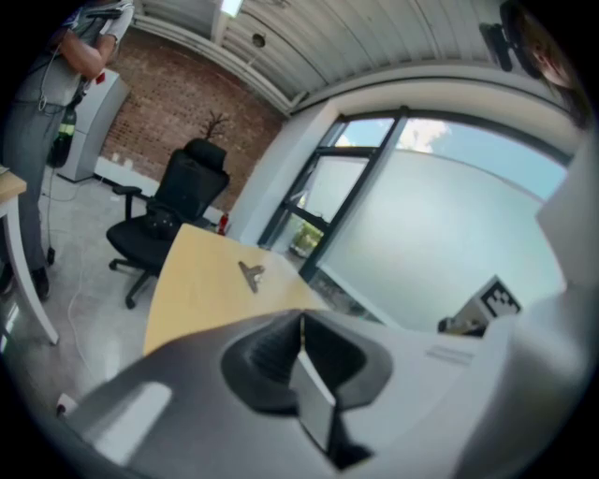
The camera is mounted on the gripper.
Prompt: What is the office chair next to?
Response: a wooden-topped table

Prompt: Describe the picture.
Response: A fisheye view from a gripper shows a room with a light wooden table, a black office chair, a brick wall, large windows and people at the edges.

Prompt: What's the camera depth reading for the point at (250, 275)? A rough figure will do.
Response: Approx. 0.5 meters.

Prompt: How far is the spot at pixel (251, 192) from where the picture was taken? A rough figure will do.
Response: Approx. 2.1 meters.

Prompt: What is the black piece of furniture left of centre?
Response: chair

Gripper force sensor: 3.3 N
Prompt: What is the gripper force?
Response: 3.3 N

